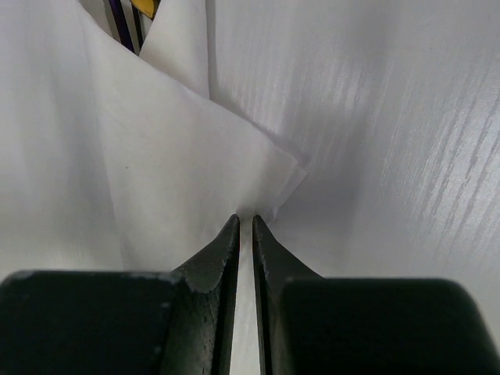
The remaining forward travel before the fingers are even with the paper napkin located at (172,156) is 2.8 cm.
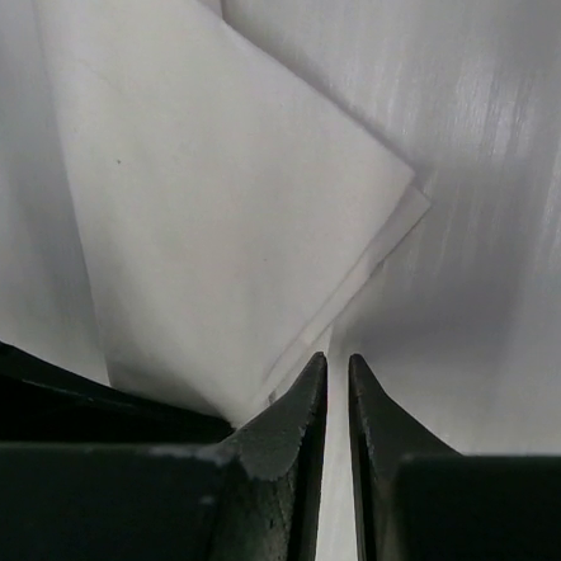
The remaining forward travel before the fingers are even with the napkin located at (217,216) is 3.7 cm.
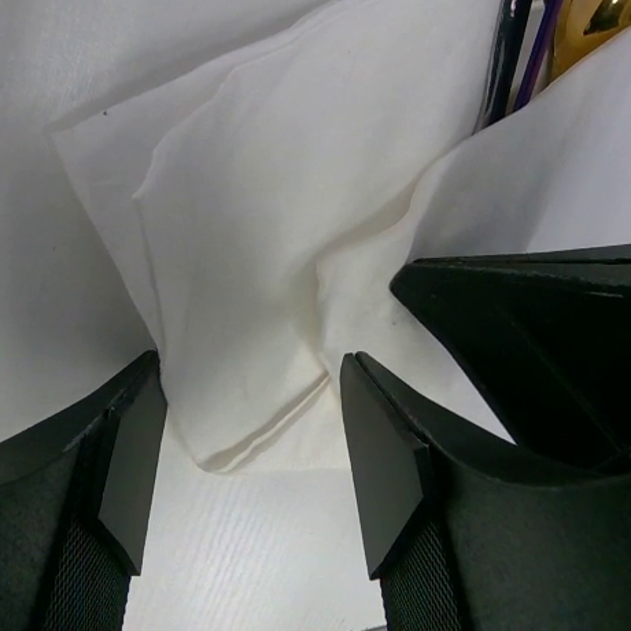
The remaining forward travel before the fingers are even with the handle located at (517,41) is 8.7 cm.
